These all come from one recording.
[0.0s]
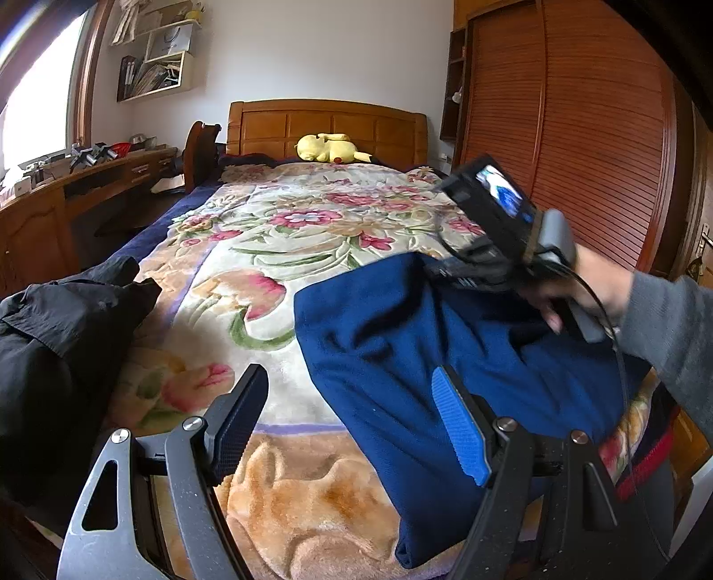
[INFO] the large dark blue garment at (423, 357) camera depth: 0.27 m
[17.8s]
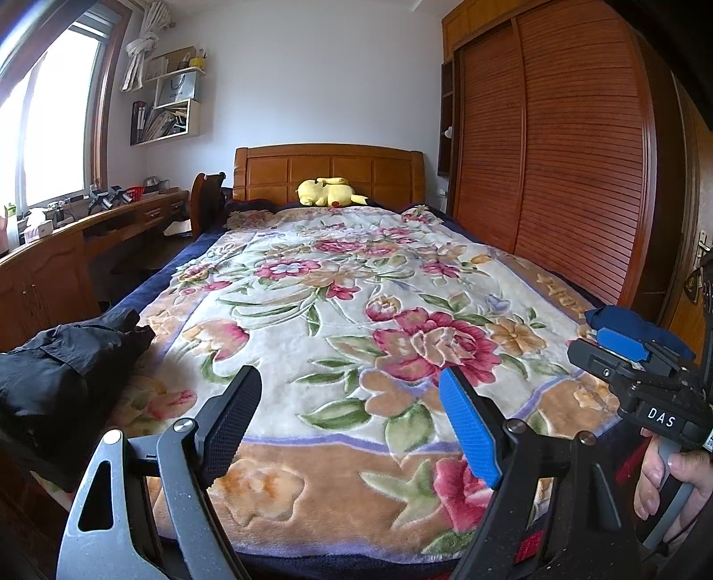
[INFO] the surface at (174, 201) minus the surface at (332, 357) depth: 1.15 m
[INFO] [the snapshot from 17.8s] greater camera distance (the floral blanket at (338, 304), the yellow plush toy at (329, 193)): the yellow plush toy
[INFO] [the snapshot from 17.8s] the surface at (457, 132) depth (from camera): 1.55 m
